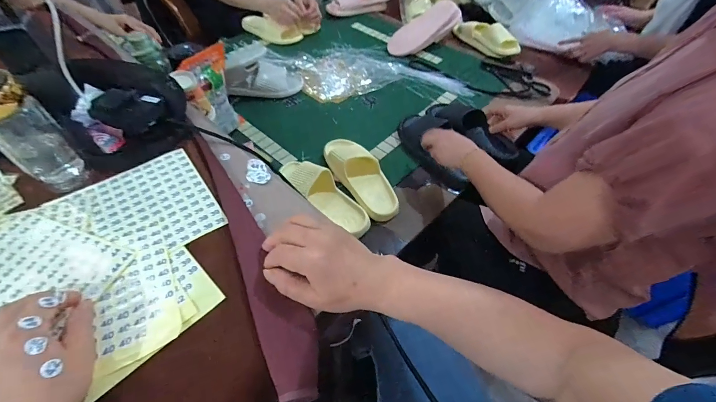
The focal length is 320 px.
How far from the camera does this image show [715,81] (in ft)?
1.041

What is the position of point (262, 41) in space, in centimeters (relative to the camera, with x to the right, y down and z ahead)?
(-35.7, -60.2, 121.9)

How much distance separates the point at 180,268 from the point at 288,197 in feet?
0.472

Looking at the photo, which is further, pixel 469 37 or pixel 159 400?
pixel 469 37

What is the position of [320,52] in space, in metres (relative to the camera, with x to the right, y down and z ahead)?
(-0.138, -0.548, 1.197)

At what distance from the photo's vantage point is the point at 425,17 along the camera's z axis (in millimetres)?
1248

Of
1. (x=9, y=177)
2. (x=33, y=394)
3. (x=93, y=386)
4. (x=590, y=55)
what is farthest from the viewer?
(x=590, y=55)

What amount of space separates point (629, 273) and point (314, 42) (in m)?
1.198

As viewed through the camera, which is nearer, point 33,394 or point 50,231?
point 33,394

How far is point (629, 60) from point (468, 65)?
2.022 feet

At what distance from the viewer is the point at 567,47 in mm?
1211

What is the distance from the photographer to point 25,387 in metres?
0.231

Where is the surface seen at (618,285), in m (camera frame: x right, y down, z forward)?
(0.443, 0.143, 0.552)

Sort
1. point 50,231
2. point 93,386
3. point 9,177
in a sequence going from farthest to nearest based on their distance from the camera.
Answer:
point 9,177 → point 50,231 → point 93,386

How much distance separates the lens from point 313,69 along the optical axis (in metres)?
1.112

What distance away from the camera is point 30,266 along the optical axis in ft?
1.136

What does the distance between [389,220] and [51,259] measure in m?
0.543

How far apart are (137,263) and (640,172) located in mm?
547

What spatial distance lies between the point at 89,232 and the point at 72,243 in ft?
0.060

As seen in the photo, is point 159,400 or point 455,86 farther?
point 455,86

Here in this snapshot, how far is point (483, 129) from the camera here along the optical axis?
0.883 metres

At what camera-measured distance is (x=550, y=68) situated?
1292 mm

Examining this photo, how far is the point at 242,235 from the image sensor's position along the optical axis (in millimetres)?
367
